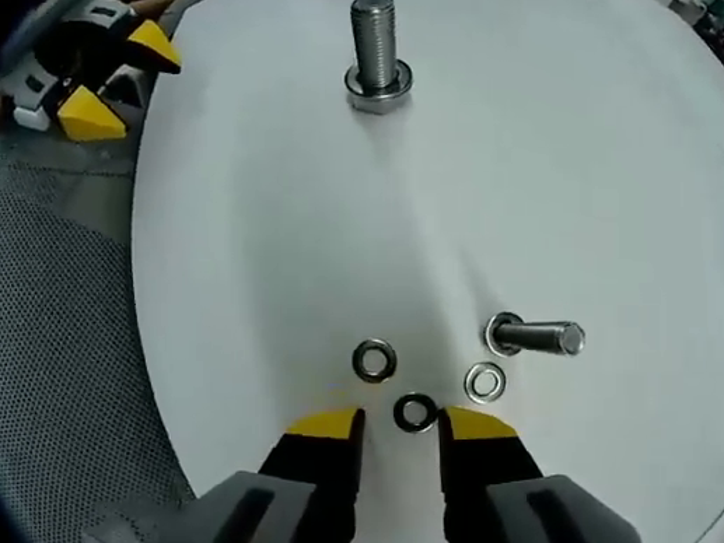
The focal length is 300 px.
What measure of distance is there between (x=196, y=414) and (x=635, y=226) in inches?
11.03

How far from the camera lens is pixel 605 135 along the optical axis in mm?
132

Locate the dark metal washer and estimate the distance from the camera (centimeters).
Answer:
(413, 413), 12.0 centimeters

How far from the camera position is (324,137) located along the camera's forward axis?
0.151 metres

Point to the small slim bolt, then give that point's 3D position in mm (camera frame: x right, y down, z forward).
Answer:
(537, 337), at (52, 20, 75)

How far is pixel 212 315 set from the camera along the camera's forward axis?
140 mm

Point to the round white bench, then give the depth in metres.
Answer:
[594,156], 0.131 metres

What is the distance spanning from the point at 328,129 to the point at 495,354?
145mm

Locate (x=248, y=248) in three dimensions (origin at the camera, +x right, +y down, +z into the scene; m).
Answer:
(-0.058, -0.012, 0.144)

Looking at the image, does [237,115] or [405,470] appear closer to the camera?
[405,470]

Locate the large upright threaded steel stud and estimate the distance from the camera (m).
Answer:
(376, 49), 0.108 m

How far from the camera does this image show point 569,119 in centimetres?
13.7

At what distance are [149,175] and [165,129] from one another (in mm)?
42

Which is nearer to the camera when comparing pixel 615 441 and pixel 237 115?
pixel 615 441

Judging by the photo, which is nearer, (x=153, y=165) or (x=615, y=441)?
(x=615, y=441)

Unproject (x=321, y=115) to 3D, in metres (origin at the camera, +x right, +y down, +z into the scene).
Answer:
(-0.025, -0.091, 0.155)

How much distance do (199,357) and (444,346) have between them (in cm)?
12.6

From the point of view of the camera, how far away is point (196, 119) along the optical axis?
17.0cm

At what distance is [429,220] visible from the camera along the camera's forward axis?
13.5 cm

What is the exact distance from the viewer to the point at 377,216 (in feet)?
0.454

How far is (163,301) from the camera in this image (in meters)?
0.146
